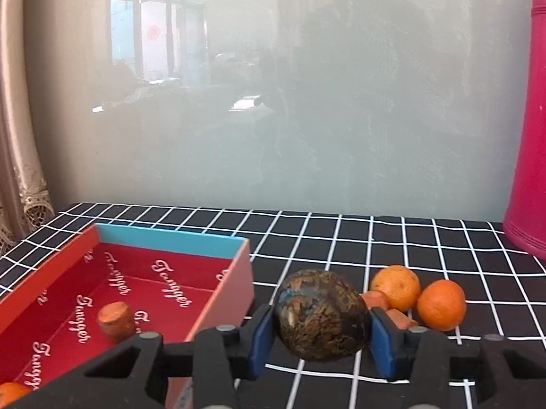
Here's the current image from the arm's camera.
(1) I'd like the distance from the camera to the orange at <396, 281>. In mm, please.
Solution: Seen from the camera, the orange at <396, 281> lies at a depth of 264 mm.
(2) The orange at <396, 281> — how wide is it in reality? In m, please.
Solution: To fit around the orange at <396, 281>, the fingers should spread 0.038 m.
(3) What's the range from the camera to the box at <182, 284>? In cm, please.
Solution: The camera sees the box at <182, 284> at a depth of 30.2 cm.
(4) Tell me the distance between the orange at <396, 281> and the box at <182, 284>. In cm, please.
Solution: Measured point to point, the orange at <396, 281> and the box at <182, 284> are 18.9 cm apart.
